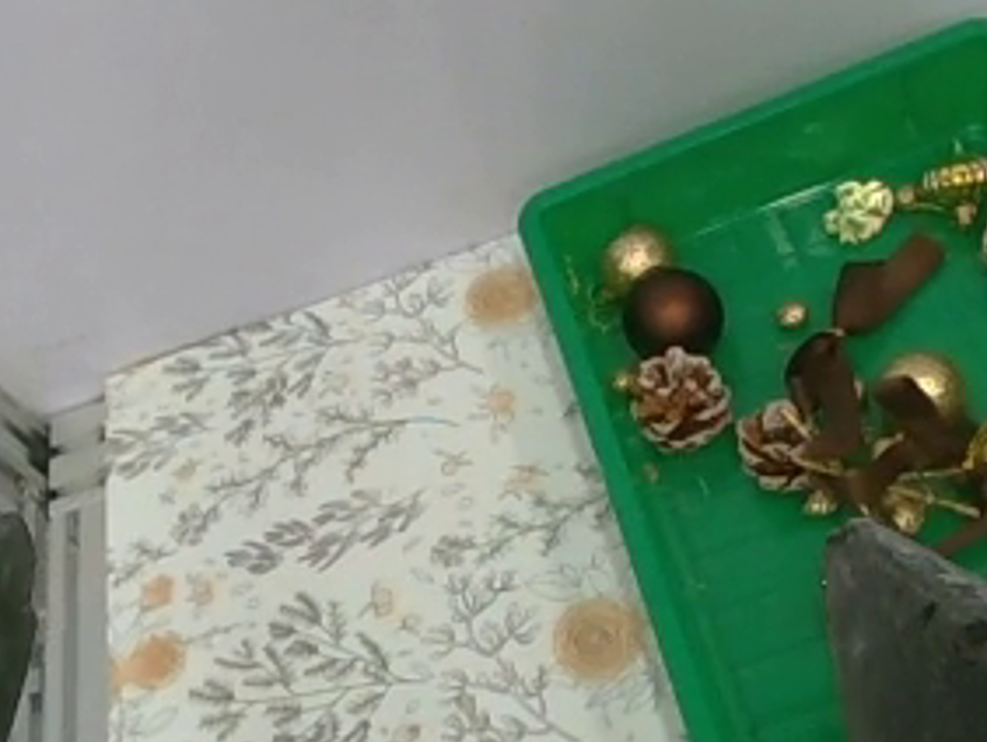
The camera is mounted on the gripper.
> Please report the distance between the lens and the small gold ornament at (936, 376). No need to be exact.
57 cm
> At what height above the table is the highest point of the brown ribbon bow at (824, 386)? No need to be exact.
4 cm
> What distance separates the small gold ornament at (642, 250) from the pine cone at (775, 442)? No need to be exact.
13 cm
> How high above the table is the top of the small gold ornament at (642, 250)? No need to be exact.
4 cm
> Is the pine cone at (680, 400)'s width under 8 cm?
Yep
